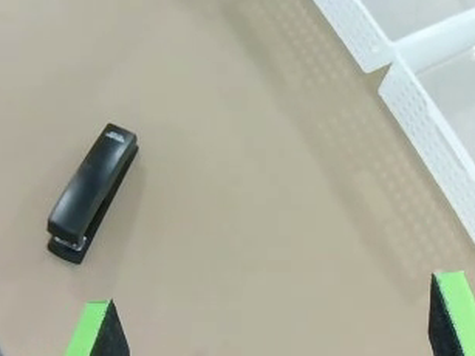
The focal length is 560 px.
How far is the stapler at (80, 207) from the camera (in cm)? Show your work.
True span: about 12.0 cm
Edges: (56, 256), (121, 129)
Apparent span = sqrt((121 - 56)^2 + (256 - 129)^2) = 143 px
Distance from the camera = focal length * true span / apparent span = 560 * 12.0 / 143 = 47.0 cm
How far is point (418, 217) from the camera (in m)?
0.529
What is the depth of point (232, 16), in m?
0.587
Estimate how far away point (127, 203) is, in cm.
49.0
